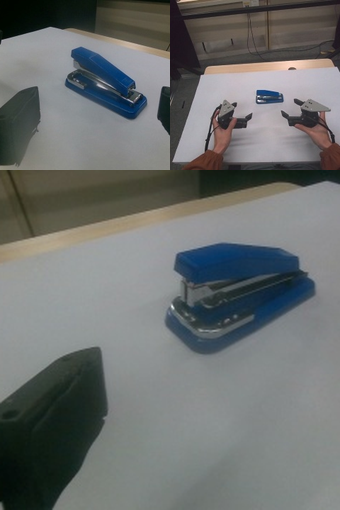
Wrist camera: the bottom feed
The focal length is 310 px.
Depth reading at the spot at (200, 395)?
(1) 19 cm
(2) 9 cm
(3) 42 cm
(4) 4 cm
1
is the spot at (54, 274) nearer to camera compared to the stapler at (238, 291)
(1) Yes
(2) No
2
camera to the spot at (155, 434) distance pls
(1) 38 cm
(2) 26 cm
(3) 17 cm
(4) 12 cm
3
